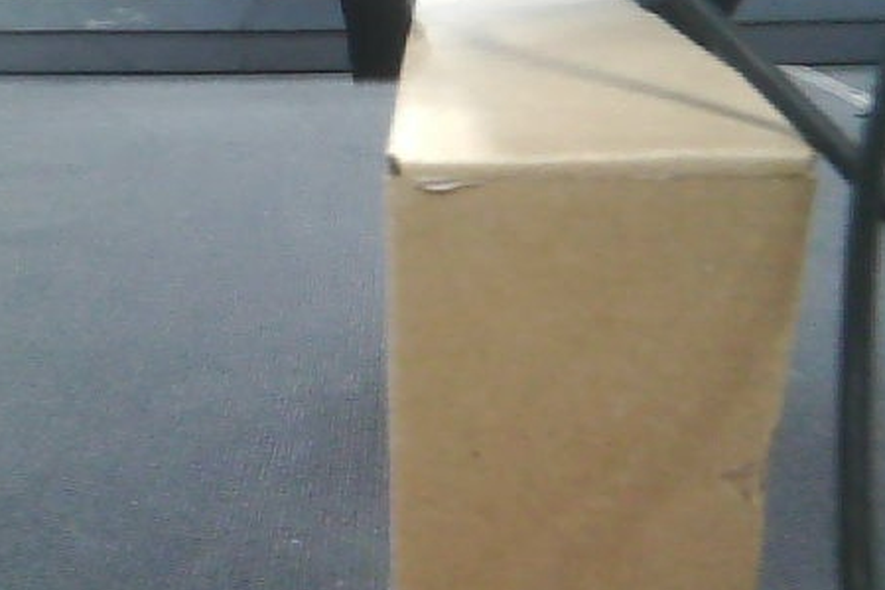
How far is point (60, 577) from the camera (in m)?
0.286
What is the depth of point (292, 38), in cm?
95.0
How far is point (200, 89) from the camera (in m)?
0.962
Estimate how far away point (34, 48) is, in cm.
96.4
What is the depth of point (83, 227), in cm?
58.6
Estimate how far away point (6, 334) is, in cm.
45.2
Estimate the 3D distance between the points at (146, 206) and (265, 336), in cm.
21.8
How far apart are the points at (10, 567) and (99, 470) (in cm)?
5.7
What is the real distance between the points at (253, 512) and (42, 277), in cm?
25.8
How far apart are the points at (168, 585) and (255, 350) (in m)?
0.161
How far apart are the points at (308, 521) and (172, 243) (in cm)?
28.9
